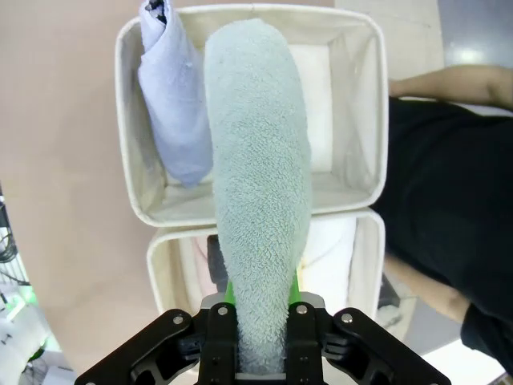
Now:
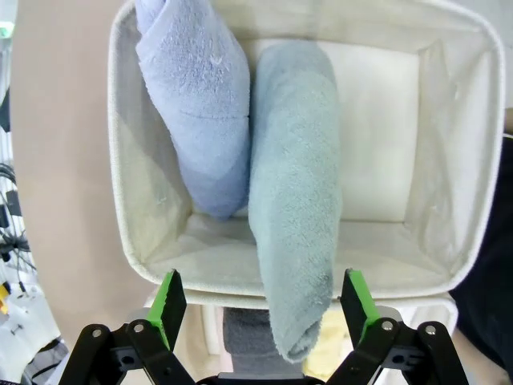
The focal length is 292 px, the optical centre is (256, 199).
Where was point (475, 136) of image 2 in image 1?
[370, 95]
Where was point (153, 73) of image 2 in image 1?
[153, 72]
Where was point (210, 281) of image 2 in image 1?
[196, 218]
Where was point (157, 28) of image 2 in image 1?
[162, 43]
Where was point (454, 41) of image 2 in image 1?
[351, 32]
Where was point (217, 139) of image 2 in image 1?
[190, 116]
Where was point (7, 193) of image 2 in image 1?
out of view
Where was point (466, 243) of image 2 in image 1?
[376, 169]
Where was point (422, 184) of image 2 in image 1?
[341, 139]
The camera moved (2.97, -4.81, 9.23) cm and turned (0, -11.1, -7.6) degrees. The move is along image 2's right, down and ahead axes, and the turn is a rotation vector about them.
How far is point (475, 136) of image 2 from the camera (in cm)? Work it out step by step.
Same point in image 1: (370, 95)
Lens distortion: too large to triangulate
Depth ~ 18.0 cm
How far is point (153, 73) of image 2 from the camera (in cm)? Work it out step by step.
Same point in image 1: (153, 72)
Lens distortion: too large to triangulate
Depth ~ 14.5 cm
